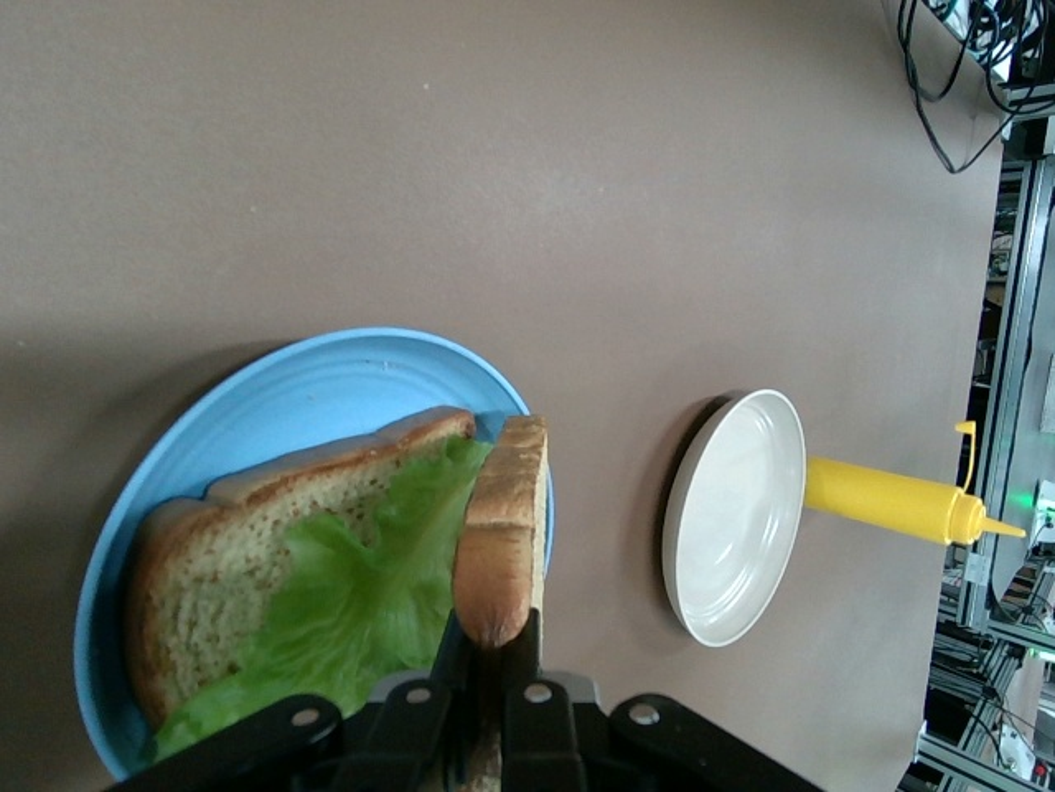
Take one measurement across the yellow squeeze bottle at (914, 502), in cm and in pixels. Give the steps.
Real size ≈ 4.7 cm
Edge pixels: (908, 533), (920, 478)
Apparent size = sqrt((920 - 908)^2 + (533 - 478)^2) = 56 px
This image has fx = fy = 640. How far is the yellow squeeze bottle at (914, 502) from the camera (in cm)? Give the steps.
Distance = focal length * real size / apparent size = 640 * 4.7 / 56 = 53.7 cm
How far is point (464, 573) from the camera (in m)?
0.14
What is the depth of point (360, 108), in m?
0.25
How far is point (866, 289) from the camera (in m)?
0.67
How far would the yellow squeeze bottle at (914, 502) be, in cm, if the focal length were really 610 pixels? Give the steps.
Distance = focal length * real size / apparent size = 610 * 4.7 / 56 = 51.2 cm
